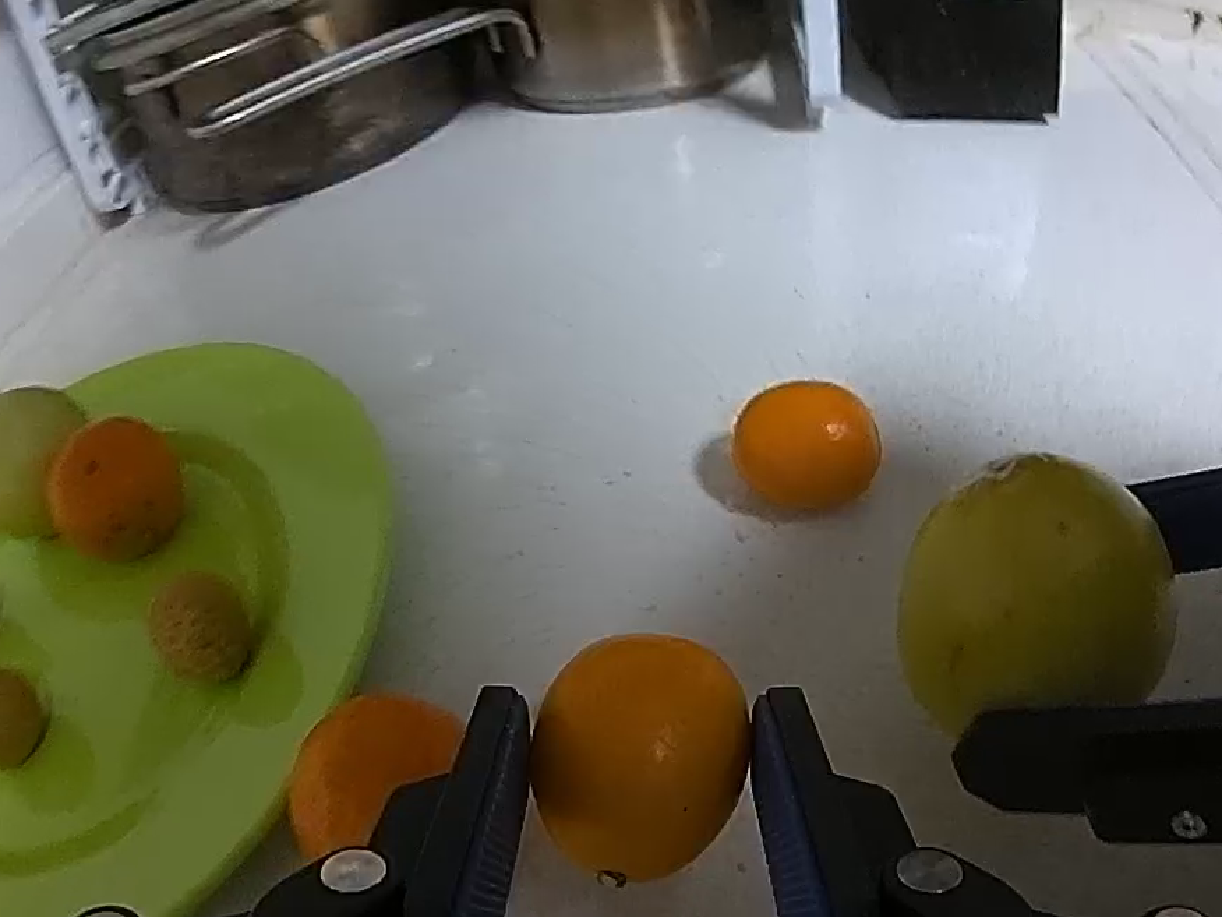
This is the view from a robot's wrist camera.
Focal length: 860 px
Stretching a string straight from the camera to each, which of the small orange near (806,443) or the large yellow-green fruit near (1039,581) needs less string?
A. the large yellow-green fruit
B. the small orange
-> A. the large yellow-green fruit
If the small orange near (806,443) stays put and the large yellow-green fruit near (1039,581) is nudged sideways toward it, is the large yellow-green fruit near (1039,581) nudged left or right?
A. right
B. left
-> B. left
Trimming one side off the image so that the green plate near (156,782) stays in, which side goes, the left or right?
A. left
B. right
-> B. right
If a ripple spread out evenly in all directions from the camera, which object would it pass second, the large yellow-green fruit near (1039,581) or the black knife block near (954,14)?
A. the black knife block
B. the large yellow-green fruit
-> A. the black knife block
